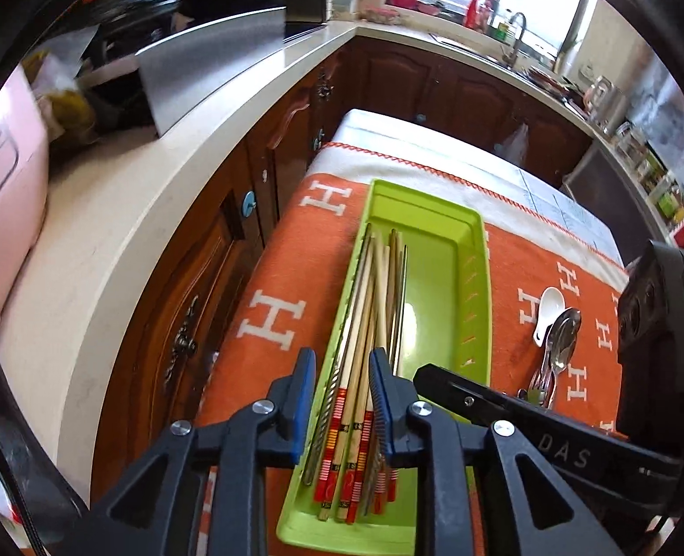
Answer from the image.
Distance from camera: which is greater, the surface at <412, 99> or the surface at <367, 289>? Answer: The surface at <412, 99>
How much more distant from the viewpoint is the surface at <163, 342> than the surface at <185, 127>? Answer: 2.9 centimeters
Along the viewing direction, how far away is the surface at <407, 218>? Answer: 27.4 centimeters
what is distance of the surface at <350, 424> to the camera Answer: 17.5 centimeters
